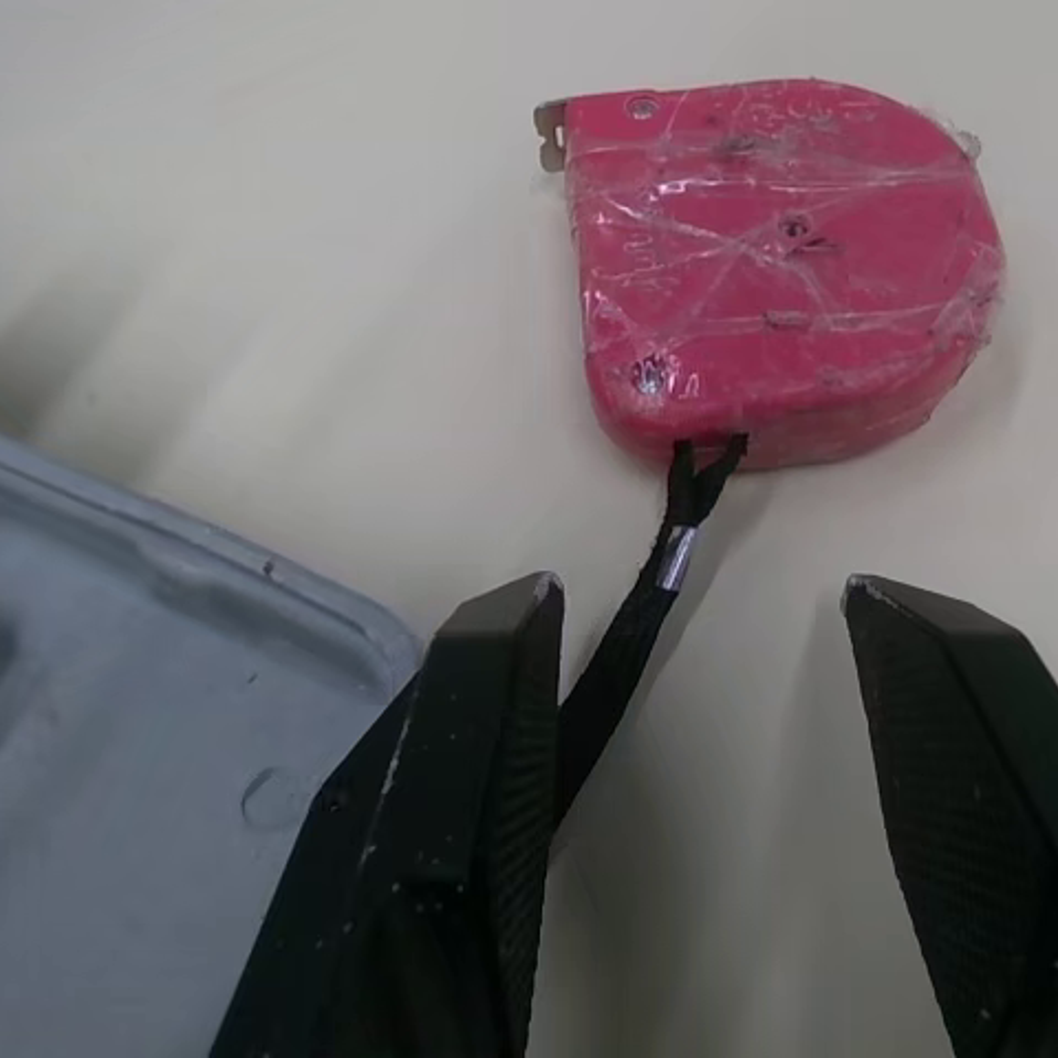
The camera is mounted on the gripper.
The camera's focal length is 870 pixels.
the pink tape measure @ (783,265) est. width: 6 centimeters.
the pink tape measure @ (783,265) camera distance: 11 centimeters.
